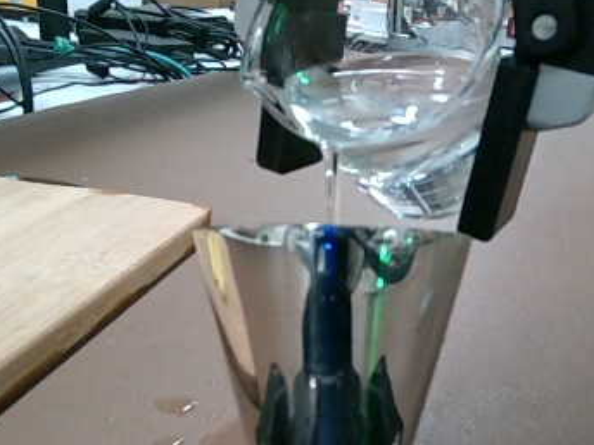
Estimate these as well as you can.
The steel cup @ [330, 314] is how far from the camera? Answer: roughly 0.098 meters
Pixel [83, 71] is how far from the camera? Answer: roughly 0.949 meters
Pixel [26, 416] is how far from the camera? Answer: roughly 0.243 meters
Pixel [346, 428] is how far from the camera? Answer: roughly 0.100 meters
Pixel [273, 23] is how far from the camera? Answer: roughly 0.178 meters
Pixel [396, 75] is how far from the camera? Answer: roughly 0.173 meters
